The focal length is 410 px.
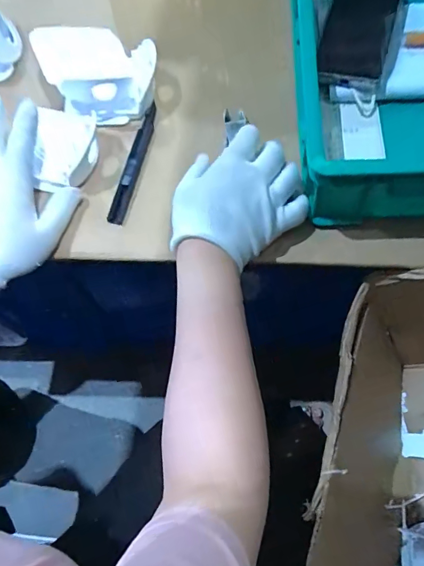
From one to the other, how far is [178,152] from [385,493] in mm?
496

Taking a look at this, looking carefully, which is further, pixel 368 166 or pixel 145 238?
pixel 145 238

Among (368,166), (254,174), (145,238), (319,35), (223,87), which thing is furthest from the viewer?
(319,35)

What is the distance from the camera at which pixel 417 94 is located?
0.478m

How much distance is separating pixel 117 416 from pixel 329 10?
0.755 meters

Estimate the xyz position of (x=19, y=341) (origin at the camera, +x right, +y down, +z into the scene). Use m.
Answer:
(-0.410, 0.145, 0.933)

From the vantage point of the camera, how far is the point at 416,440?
540 millimetres

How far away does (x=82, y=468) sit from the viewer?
83.0 centimetres

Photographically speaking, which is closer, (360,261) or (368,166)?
(368,166)

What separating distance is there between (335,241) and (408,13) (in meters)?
0.285

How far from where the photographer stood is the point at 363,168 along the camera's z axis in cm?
35.4

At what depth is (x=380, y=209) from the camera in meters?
0.415

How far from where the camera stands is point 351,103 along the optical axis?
0.481 meters

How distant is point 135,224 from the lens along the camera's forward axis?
1.486ft

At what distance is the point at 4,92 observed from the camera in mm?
539

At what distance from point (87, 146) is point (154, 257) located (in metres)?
0.123

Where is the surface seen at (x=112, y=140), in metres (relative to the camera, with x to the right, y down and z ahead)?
(-0.101, -0.138, 0.507)

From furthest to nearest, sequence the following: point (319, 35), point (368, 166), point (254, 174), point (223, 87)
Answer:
1. point (319, 35)
2. point (223, 87)
3. point (254, 174)
4. point (368, 166)

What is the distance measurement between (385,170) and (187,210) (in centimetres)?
16.8

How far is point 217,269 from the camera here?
38.0cm

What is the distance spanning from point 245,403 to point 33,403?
0.682 meters

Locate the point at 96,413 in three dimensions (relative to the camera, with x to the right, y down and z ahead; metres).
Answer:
(-0.247, 0.293, 0.874)
